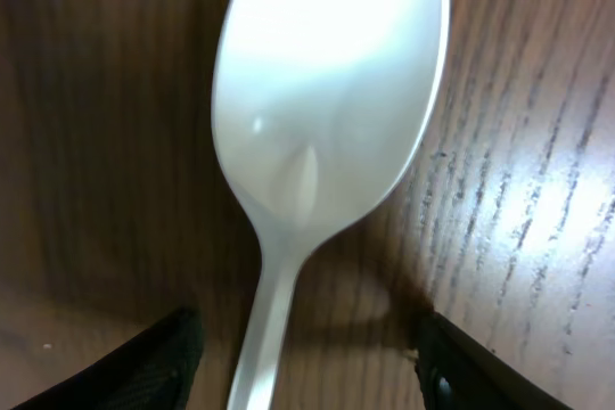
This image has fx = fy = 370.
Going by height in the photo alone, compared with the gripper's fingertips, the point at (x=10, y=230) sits higher.
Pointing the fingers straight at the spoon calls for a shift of 0.4 centimeters right and 6.6 centimeters up.
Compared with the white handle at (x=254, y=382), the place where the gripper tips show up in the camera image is higher.
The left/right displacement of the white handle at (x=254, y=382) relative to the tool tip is 1.5 centimeters left.
